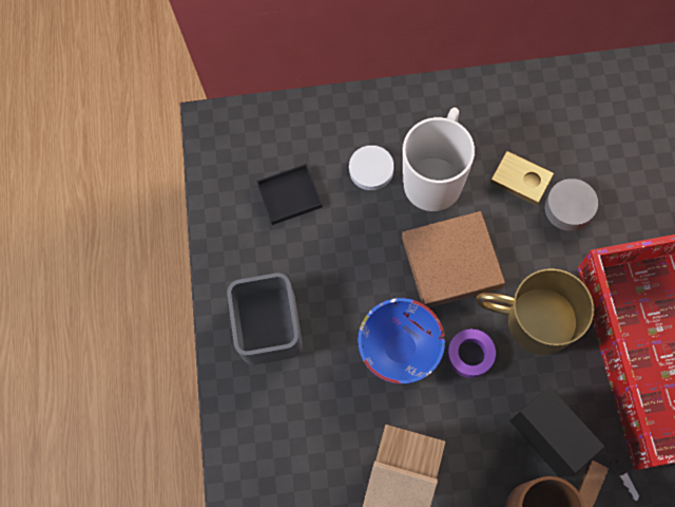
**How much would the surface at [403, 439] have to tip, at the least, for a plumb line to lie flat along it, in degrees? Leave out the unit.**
90

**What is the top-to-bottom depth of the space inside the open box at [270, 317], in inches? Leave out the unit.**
2.1

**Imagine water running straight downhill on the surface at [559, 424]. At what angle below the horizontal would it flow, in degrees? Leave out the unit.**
0

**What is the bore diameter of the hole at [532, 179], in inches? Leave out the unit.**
0.8

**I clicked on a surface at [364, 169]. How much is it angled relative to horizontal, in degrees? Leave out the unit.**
0

